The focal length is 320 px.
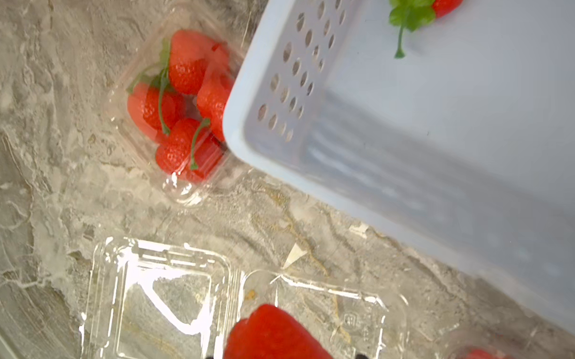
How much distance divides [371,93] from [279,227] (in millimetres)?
106

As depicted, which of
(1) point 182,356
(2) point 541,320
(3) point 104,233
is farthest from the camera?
(3) point 104,233

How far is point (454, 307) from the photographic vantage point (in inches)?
7.52

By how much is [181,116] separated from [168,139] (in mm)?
21

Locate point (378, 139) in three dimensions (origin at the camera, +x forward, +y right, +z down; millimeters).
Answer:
(211, 60, -24)

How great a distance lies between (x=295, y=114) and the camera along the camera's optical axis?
0.639 ft

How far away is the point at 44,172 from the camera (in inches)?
11.21

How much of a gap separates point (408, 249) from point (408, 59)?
0.115 meters

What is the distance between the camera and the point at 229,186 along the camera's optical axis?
0.776 feet

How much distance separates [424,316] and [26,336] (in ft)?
1.079

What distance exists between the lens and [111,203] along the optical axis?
26.3 cm

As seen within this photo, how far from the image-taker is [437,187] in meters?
0.199

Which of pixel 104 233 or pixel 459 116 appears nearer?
pixel 459 116

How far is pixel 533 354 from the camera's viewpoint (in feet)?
0.586

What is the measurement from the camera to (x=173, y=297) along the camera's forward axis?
241 millimetres

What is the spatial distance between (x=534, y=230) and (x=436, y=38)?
0.124m

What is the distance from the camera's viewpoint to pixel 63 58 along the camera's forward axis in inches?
11.41

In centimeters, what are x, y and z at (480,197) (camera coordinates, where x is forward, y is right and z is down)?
(19.2, 11.7, 1.0)

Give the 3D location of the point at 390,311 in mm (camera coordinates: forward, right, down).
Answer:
(200, 66, 79)

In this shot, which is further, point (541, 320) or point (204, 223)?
point (204, 223)

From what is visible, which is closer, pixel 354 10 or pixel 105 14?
pixel 354 10

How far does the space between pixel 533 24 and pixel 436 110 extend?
6.9 centimetres

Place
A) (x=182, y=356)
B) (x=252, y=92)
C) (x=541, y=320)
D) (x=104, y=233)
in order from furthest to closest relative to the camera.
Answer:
1. (x=104, y=233)
2. (x=182, y=356)
3. (x=541, y=320)
4. (x=252, y=92)
